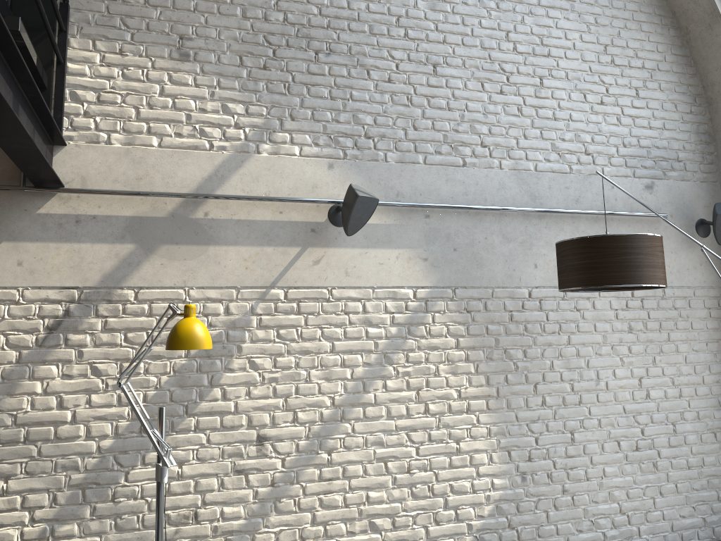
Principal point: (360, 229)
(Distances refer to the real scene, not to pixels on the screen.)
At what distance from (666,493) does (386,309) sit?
7.61 feet

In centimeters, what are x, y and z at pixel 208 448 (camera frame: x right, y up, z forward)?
(-82, -118, 336)

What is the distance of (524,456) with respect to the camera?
3.90m

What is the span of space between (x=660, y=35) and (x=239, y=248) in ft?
11.8

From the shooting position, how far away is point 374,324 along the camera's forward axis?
3743 millimetres

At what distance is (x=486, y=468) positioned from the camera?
3815 millimetres

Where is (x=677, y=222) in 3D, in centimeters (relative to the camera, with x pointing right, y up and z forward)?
(232, 5, 455)

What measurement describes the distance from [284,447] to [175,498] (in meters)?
0.62

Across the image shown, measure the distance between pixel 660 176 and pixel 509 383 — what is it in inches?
77.1

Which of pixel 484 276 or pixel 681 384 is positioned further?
pixel 681 384

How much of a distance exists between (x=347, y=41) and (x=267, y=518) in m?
2.86

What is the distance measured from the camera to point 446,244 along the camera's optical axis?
13.0 ft

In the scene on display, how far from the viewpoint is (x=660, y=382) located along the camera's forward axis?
14.1 feet

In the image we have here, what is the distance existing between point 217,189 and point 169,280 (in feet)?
1.89

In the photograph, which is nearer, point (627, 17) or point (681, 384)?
point (681, 384)

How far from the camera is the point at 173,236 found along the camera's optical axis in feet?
11.4

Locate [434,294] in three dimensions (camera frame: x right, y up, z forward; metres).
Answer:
(0.46, -0.40, 3.89)

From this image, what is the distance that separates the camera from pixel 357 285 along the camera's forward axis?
3745 millimetres

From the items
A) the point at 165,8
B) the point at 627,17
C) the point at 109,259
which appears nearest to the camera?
the point at 109,259

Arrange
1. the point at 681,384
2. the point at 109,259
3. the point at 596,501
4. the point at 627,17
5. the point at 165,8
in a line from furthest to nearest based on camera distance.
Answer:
the point at 627,17
the point at 681,384
the point at 596,501
the point at 165,8
the point at 109,259

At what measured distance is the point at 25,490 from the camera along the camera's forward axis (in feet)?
10.1

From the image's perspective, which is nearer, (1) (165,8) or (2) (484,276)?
(1) (165,8)

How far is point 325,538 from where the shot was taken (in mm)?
3472
